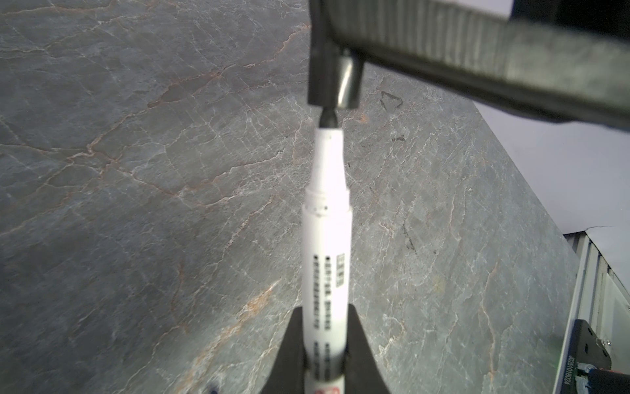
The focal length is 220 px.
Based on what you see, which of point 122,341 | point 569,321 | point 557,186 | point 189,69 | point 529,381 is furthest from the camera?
point 557,186

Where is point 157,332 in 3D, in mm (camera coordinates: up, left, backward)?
(-85, 106, -145)

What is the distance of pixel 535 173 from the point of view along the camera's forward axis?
451 mm

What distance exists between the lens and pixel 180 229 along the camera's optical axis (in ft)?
0.557

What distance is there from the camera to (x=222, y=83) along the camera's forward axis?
0.227 m

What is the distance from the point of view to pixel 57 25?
0.182 m

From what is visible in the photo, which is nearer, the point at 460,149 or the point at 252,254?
the point at 252,254

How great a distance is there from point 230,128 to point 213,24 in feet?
0.414

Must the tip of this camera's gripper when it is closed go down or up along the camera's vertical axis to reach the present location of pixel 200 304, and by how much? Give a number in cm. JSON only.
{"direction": "down", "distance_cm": 2.4}

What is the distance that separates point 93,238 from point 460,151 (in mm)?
456

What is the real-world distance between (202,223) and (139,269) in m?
0.047

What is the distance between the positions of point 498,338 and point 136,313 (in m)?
0.367

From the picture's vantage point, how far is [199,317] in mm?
157

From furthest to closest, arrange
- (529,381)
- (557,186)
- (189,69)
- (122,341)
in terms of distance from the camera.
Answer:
(557,186) → (529,381) → (189,69) → (122,341)

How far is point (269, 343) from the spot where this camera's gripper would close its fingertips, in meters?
0.100

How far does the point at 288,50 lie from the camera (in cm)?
28.3

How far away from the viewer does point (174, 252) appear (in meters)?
0.163

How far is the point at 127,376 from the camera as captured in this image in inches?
5.24

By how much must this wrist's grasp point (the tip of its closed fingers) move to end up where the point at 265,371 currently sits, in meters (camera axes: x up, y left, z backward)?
(-0.071, 0.038, -0.068)

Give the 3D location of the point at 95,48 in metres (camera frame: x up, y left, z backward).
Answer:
(0.115, 0.190, -0.188)

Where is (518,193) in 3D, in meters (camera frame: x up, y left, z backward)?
(0.000, -0.365, -0.406)

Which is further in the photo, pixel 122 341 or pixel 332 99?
pixel 122 341

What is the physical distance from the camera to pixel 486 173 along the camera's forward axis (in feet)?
1.247

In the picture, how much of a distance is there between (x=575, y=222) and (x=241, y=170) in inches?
26.61

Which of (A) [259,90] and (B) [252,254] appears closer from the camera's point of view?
(B) [252,254]

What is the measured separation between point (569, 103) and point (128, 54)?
0.937 ft

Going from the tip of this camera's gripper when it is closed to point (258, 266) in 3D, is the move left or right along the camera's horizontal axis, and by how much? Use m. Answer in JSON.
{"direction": "left", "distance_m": 0.049}
